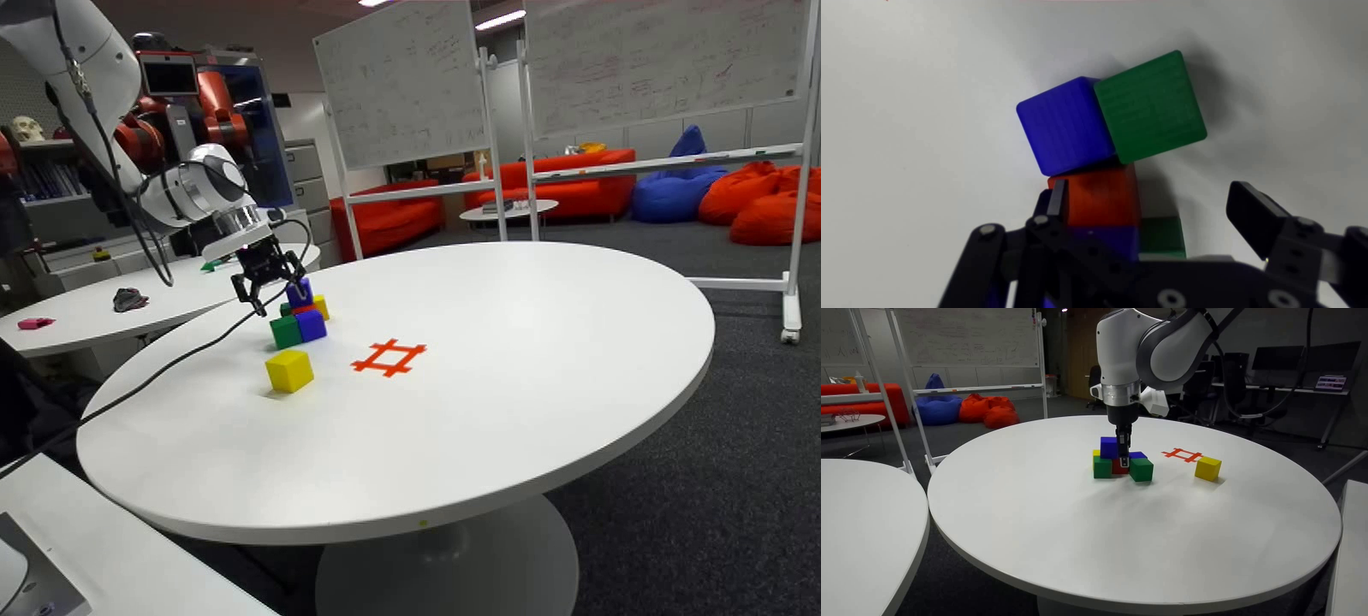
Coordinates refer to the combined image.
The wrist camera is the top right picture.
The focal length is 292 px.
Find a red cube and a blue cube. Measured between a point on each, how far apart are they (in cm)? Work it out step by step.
Red cube: pixel (1101, 199), depth ~ 17.8 cm
Blue cube: pixel (1067, 126), depth ~ 17.4 cm
Gap across the image ~ 4.8 cm
Depth gap = 17.8 - 17.4 = 0.4 cm
Total distance = sqrt(gap across the image**2 + depth gap**2) = sqrt(4.8**2 + 0.4**2) = 4.8 cm
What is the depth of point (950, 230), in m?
0.275
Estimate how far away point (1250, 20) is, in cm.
18.4
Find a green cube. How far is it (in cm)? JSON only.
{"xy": [1151, 107], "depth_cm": 16.0}
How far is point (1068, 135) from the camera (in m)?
0.175
